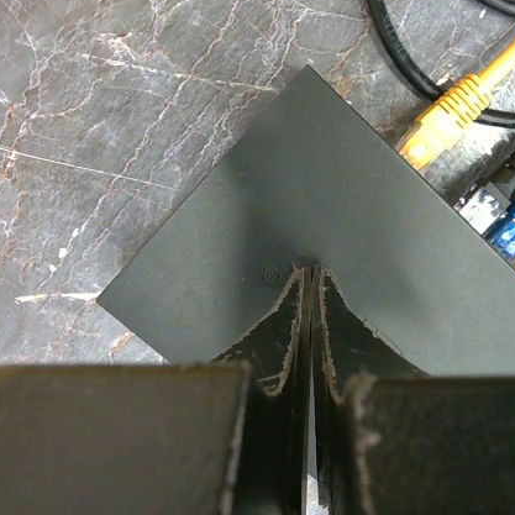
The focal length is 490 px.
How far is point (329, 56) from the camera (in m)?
0.16
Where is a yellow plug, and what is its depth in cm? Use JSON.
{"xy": [441, 125], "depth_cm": 15.0}
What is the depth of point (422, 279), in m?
0.15
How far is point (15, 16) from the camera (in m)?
0.16
